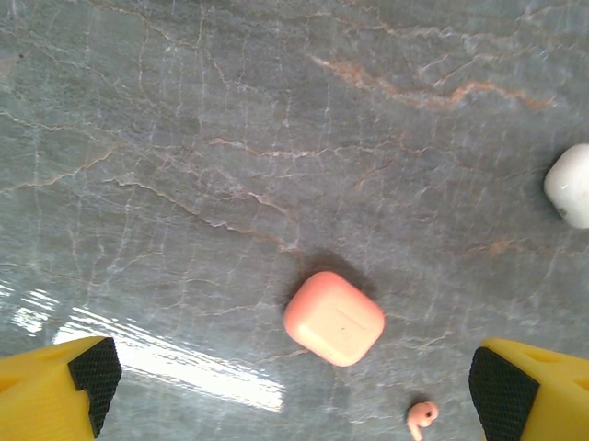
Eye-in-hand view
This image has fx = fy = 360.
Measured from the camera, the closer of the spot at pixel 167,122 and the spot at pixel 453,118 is the spot at pixel 167,122.
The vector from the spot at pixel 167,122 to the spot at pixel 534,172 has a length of 24.6 centimeters.
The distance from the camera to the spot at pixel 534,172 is 25.5 centimeters.
